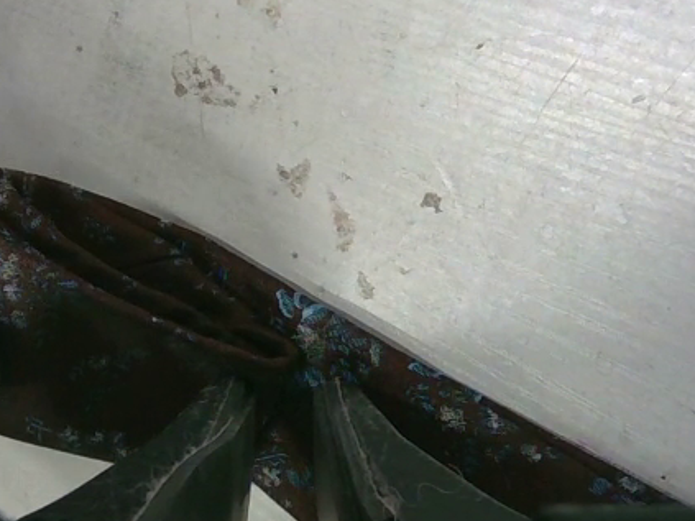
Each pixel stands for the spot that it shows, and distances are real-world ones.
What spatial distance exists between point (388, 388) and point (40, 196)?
86mm

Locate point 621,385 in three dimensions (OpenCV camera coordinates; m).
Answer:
(0.048, 0.022, 0.127)

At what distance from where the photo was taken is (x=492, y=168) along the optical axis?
0.137m

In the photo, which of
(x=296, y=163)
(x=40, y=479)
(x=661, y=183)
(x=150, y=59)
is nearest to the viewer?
(x=661, y=183)

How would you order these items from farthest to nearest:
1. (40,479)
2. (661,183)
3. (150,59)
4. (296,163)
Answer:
(40,479)
(150,59)
(296,163)
(661,183)

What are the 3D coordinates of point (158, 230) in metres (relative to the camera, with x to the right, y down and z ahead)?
(-0.044, -0.007, 0.166)

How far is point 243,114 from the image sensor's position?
0.165 m

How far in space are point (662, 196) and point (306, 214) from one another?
0.231 ft

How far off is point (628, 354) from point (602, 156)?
35 millimetres

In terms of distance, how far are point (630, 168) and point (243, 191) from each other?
82 millimetres

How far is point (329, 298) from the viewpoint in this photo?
0.508ft

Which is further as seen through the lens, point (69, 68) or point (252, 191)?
point (69, 68)

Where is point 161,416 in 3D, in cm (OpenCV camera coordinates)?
(-3.7, 3.1, 14.0)

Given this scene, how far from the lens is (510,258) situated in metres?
0.136

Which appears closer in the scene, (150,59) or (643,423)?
(643,423)

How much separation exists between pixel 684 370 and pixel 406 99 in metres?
0.071

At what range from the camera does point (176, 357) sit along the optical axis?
139 millimetres

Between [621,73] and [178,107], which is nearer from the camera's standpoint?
[621,73]

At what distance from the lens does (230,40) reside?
0.166 m

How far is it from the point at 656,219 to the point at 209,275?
9.2 cm

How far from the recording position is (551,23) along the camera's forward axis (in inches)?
5.19

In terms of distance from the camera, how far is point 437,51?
142mm

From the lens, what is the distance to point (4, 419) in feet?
0.453
